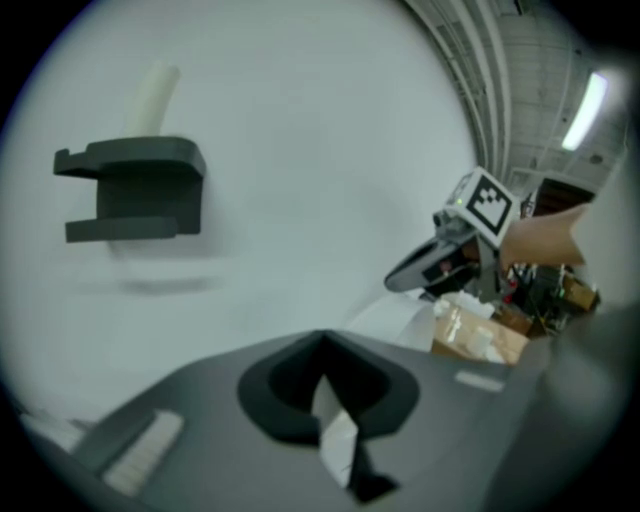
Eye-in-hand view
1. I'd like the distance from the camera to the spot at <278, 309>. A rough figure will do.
Roughly 11 inches.
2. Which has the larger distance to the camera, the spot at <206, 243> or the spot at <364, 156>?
The spot at <364, 156>.
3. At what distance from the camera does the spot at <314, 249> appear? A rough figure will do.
Roughly 12 inches.
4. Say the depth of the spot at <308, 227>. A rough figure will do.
Roughly 11 inches.
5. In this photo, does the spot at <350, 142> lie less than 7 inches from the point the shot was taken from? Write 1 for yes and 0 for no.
0
